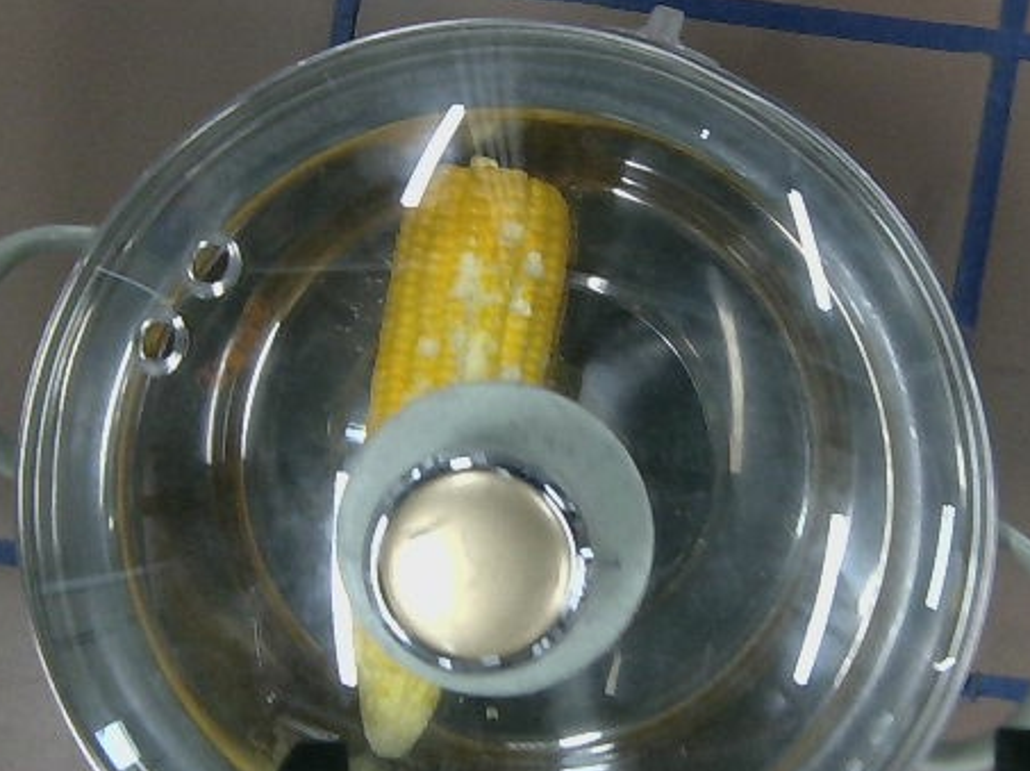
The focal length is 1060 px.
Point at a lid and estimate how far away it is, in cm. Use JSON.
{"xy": [660, 676], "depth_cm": 33.1}
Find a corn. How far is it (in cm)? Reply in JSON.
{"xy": [478, 278], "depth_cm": 29.8}
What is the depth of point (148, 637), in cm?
27.7
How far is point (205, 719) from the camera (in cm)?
28.2
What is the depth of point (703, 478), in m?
0.35
